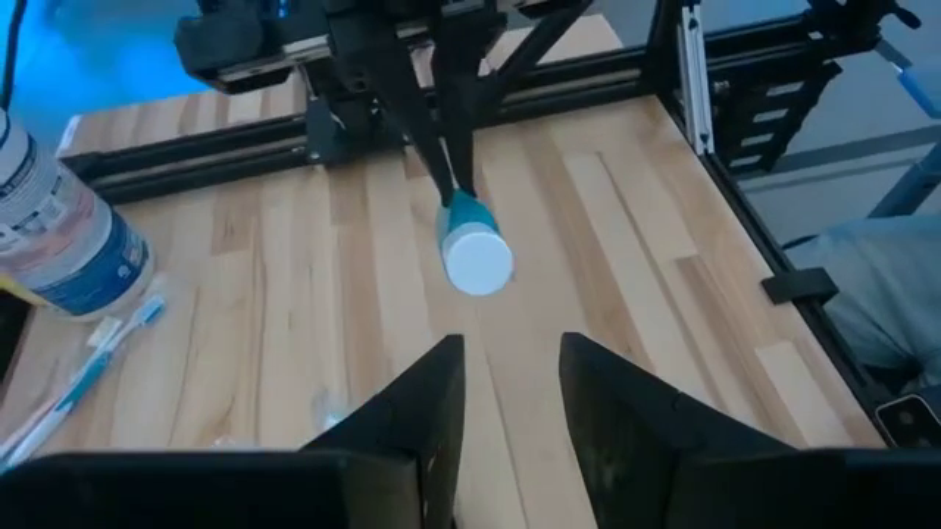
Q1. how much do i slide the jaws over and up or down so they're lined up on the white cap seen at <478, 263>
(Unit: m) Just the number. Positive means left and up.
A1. +0.009, +0.002

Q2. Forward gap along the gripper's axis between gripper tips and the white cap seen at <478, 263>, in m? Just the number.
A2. 0.055

